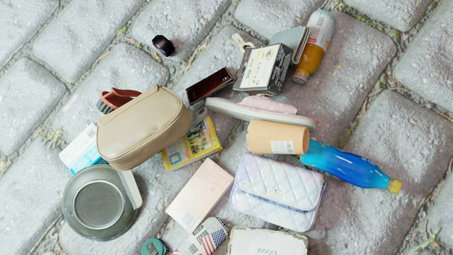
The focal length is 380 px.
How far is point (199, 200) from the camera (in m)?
0.857
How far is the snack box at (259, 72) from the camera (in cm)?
87.1
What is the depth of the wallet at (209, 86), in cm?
93.1
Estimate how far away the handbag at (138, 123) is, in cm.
83.3
